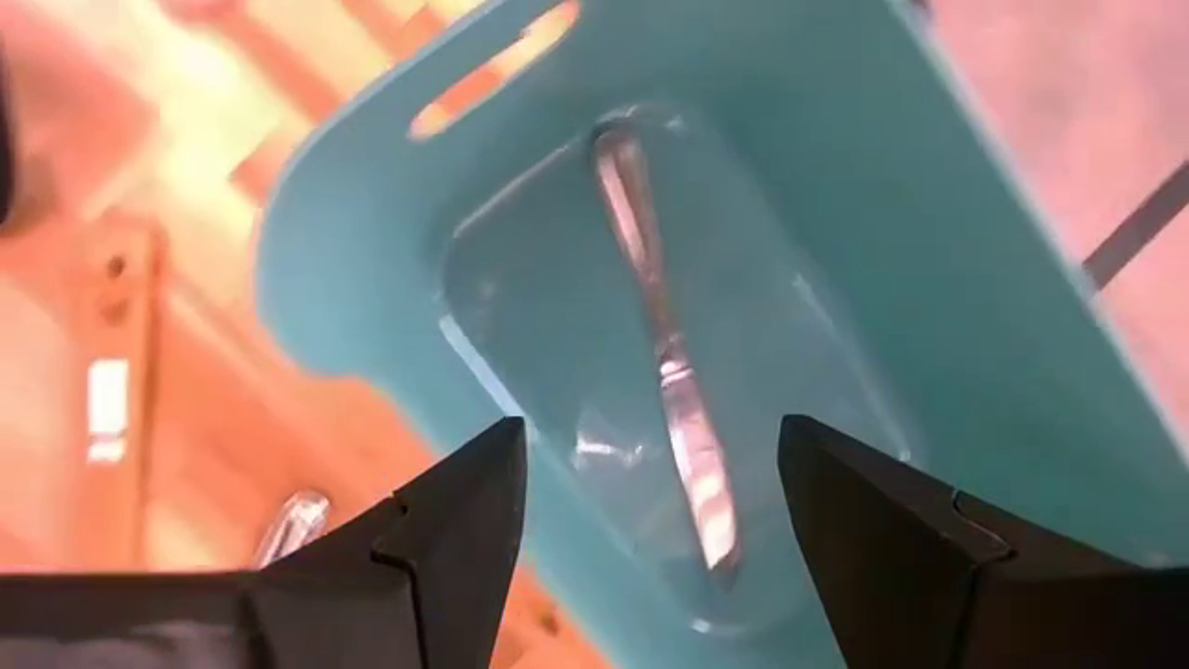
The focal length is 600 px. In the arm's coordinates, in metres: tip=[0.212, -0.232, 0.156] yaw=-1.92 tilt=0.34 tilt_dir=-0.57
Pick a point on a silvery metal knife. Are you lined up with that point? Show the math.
Silvery metal knife: pixel (666, 372)
Spot straight below the gripper: (599, 368)
Gap right in the picture ≈ 0.031 m
Gap up in the picture ≈ -0.003 m
Picture right, in the arm's axes = (cos(yaw), sin(yaw)) = (cos(-1.92), sin(-1.92)) = (-0.342, -0.940)
Picture up, in the arm's axes = (-sin(yaw), cos(yaw)) = (0.940, -0.342)
Move = gap right · picture right + gap up · picture up = 0.031 · (-0.342, -0.940) + (-0.003) · (0.940, -0.342) = (-0.013, -0.028) m
Target = tip + move = (0.212, -0.232) + (-0.013, -0.028) = (0.199, -0.260) m
Length of the move = √((-0.013)² + (-0.028)²) = 0.031 m
Lined up (within 0.02 m)? 0.031 ≥ 0.02, so no
